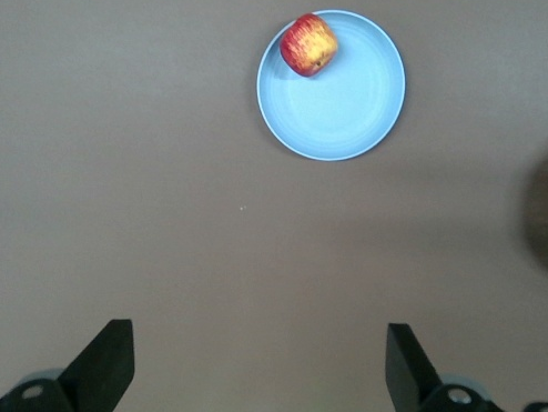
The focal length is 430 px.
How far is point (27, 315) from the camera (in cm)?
69.3
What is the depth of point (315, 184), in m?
0.631
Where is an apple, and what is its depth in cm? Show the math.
Position in the image: (308, 44)
Opposite edges: (288, 65), (327, 25)
Span in pixels = √((327 − 288)² + (65 − 25)²) = 56 px
Actual span ≈ 6.8 cm
Depth = focal length × actual span / span in pixels = 430 × 6.8 / 56 = 52.2 cm
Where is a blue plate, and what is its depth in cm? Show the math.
Position in the image: (346, 103)
Opposite edges: (257, 85), (404, 85)
Span in pixels = 404 − 257 = 147 px
Actual span ≈ 19.9 cm
Depth = focal length × actual span / span in pixels = 430 × 19.9 / 147 = 58.2 cm
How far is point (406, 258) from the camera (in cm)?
64.5
